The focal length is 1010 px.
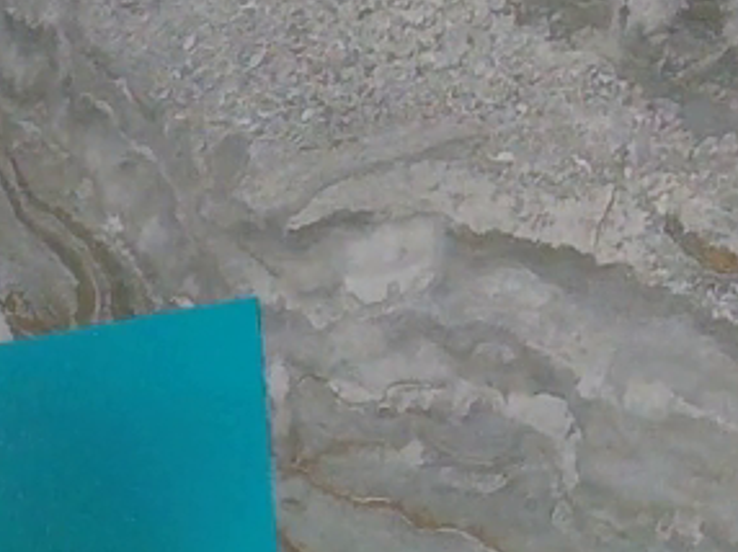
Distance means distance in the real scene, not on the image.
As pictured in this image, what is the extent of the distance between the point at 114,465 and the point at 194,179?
2.87 inches

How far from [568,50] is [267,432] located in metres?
0.10

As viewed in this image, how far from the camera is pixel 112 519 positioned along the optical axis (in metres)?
0.24

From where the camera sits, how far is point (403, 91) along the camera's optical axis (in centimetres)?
20.2

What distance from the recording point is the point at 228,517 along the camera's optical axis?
221mm

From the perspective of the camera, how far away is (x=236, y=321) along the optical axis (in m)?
0.22

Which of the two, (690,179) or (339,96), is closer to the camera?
(690,179)

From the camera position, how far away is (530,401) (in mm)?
182

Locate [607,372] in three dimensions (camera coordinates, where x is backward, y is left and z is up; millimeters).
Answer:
(-174, -40, -16)

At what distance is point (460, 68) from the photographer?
0.639 ft

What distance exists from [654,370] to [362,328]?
2.33 inches

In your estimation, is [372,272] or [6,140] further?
[6,140]

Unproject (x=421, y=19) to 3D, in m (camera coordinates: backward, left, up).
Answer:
(-0.200, -0.010, 0.051)

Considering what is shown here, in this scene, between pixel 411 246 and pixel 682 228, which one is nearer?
pixel 682 228

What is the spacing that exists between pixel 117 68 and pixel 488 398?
13.2 centimetres

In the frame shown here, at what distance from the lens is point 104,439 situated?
24.5 cm

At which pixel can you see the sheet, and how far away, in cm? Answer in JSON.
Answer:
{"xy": [65, 481], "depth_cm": 25.3}

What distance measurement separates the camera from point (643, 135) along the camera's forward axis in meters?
0.17
